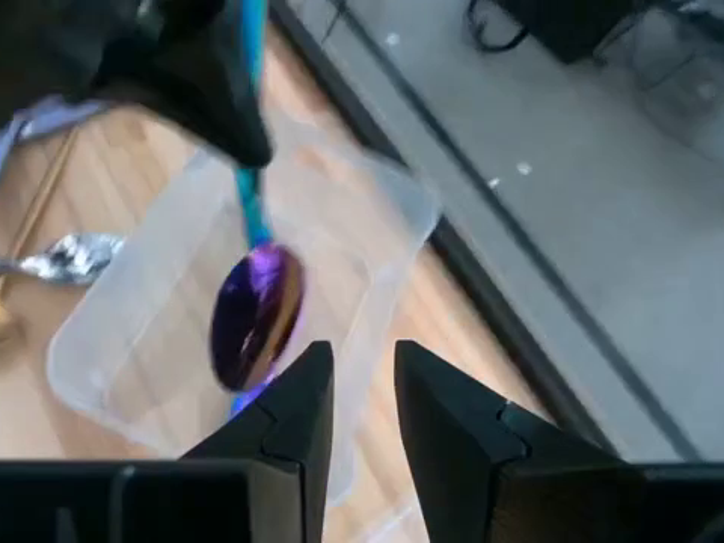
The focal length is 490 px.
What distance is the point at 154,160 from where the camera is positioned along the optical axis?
340 millimetres

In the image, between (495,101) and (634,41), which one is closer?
(495,101)

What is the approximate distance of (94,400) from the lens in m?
0.256

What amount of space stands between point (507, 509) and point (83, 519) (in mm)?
50

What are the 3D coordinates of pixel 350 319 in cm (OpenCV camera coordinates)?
(-0.8, 3.2, 33.5)

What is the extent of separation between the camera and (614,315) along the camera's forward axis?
1596 mm

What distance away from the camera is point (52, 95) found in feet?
0.392

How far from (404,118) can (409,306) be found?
1.433 metres

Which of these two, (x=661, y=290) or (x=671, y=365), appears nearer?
(x=671, y=365)

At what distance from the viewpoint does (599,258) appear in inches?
66.45

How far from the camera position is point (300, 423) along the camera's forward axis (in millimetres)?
68

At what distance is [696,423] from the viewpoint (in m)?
1.521

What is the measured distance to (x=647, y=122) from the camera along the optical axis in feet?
7.130

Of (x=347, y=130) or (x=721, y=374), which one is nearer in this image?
(x=347, y=130)

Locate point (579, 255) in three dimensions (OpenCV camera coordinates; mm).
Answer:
(714, -52, 1663)

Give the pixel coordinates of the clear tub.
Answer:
(172, 302)

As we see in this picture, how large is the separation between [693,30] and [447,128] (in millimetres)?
1319

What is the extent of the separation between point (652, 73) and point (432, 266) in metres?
2.540
